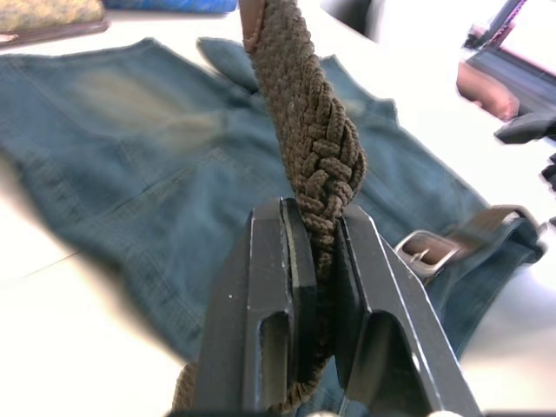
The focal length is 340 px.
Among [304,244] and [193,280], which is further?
[193,280]

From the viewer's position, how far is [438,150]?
1.722 ft

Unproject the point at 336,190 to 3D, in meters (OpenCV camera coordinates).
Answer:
(0.013, -0.003, 0.074)

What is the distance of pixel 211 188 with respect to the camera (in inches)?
11.77

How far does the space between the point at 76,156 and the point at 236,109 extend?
196mm

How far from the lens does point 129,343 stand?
0.649 feet

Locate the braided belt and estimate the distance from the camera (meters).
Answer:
(307, 131), 0.080 meters

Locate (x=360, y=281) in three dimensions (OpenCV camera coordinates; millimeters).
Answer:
(15, 13, 61)

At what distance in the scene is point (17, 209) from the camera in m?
0.234

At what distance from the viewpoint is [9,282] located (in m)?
0.199

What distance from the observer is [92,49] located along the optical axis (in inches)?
15.85

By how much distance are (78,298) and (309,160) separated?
0.638 ft

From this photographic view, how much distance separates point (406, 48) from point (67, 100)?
806 mm

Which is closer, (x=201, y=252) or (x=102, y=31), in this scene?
(x=201, y=252)

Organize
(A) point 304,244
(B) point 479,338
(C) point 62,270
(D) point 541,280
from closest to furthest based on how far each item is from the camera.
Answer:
(A) point 304,244, (C) point 62,270, (B) point 479,338, (D) point 541,280

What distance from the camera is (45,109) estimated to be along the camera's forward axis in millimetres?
297

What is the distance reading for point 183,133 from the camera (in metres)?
0.341

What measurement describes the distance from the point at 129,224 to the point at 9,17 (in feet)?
0.932
